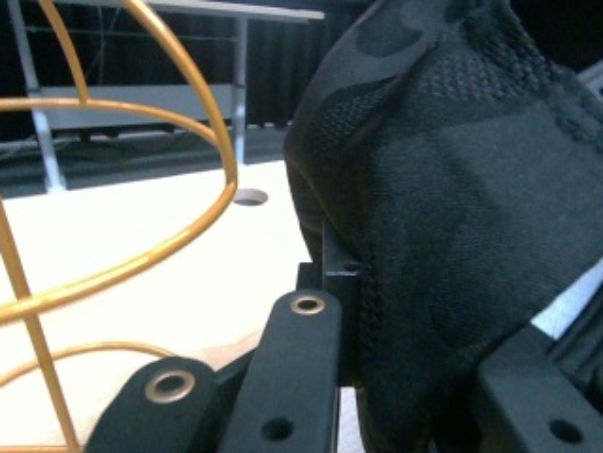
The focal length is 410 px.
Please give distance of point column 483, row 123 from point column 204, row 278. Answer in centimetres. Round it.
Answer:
Roughly 34 centimetres.
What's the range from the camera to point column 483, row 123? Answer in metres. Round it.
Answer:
About 0.07 metres.
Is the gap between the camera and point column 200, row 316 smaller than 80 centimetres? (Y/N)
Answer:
Y
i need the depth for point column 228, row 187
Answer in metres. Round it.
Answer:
0.14 metres from the camera.
